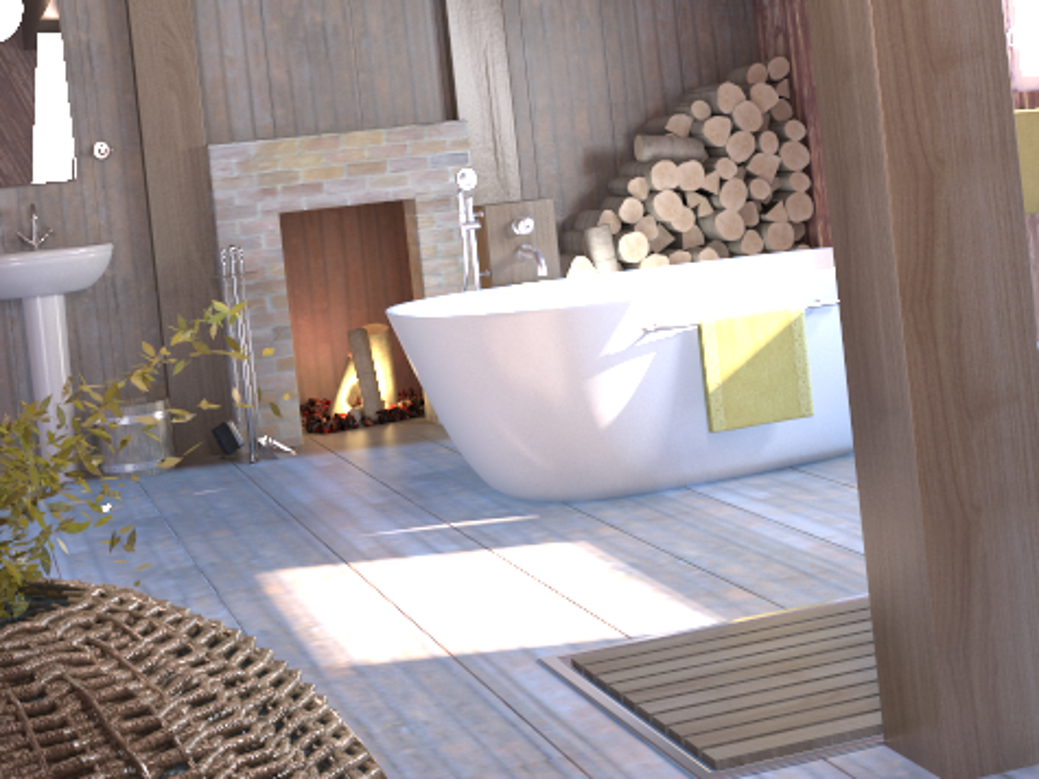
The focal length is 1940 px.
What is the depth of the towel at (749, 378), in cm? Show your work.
Endpoints: (750, 313), (761, 424)
Actual span ≈ 35.2 cm
Apparent span = √((761 - 750)² + (424 - 313)²) = 112 px
Distance from the camera = focal length · actual span / apparent span = 1940 · 35.2 / 112 = 609.7 cm
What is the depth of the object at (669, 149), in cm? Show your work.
Endpoints: (634, 148), (705, 146)
Actual span ≈ 31.4 cm
Apparent span = √((705 - 634)² + (148 - 146)²) = 71 px
Distance from the camera = focal length · actual span / apparent span = 1940 · 31.4 / 71 = 858.0 cm
